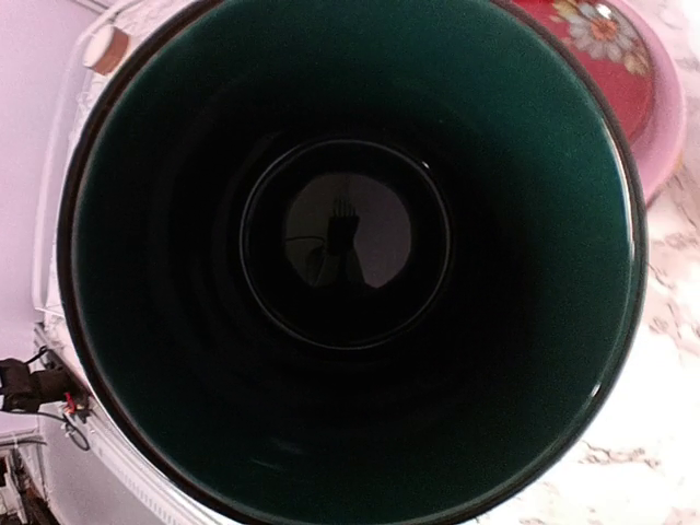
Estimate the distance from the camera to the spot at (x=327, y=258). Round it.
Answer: Around 5 in.
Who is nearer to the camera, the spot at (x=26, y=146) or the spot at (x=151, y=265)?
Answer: The spot at (x=151, y=265), I think.
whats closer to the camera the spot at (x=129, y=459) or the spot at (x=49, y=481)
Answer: The closer one is the spot at (x=129, y=459).
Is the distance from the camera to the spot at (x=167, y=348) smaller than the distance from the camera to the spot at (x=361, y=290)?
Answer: Yep.
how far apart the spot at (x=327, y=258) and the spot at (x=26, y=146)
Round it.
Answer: Straight line: 31 in.
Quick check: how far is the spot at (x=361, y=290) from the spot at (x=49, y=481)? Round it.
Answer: It's about 42 in.
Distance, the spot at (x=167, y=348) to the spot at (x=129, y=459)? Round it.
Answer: Roughly 22 in in a straight line.
